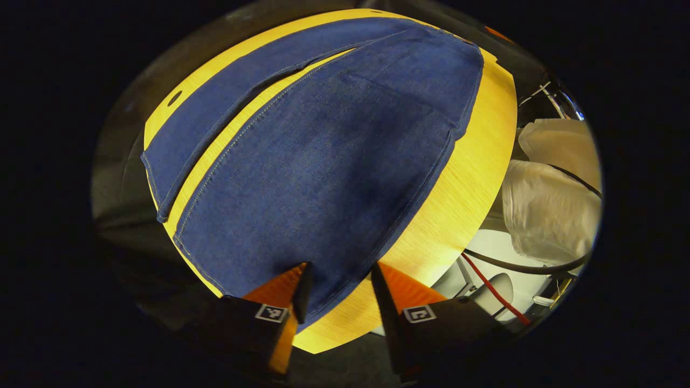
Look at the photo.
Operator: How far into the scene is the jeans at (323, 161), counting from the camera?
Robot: 135mm
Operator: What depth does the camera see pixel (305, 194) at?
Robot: 133mm
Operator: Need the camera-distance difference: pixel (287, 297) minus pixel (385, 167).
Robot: -53mm
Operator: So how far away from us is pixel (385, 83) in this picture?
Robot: 140mm
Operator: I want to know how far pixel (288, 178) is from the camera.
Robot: 135mm
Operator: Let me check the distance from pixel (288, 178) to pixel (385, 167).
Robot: 79mm
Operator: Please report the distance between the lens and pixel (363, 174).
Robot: 132mm
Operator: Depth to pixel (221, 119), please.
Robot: 148mm
